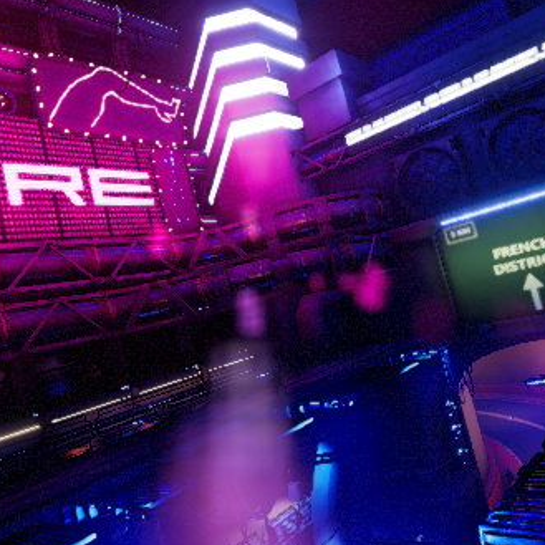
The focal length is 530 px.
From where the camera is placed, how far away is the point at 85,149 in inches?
1098

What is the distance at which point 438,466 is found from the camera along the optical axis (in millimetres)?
30478

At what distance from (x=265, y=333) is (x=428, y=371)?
406 inches

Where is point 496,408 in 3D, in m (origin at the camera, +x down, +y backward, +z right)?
(14.93, -60.18, 24.62)

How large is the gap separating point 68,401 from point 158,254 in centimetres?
870

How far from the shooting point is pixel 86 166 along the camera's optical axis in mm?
27756

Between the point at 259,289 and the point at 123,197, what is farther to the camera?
the point at 123,197

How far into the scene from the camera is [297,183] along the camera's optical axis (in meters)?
34.7

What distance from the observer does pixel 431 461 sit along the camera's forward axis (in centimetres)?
3020

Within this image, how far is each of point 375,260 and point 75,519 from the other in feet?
66.0

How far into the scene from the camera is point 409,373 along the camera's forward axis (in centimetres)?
3049

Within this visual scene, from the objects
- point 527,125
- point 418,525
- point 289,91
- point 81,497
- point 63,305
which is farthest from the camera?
point 289,91

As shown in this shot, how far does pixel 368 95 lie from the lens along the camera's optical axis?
111 ft

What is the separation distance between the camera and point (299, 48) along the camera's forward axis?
39031mm

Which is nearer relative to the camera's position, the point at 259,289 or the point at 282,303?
the point at 259,289

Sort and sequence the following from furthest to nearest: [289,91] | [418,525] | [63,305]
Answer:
[289,91] > [418,525] > [63,305]

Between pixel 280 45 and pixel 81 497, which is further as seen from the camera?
pixel 280 45

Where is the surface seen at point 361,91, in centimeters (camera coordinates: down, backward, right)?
(-1214, -3550, 593)

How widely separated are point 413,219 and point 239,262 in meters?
12.4

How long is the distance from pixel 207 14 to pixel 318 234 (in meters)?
18.4

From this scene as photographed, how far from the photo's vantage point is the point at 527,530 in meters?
6.39

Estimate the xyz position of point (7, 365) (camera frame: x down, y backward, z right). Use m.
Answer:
(4.29, -24.27, -12.37)

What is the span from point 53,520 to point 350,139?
86.1 feet
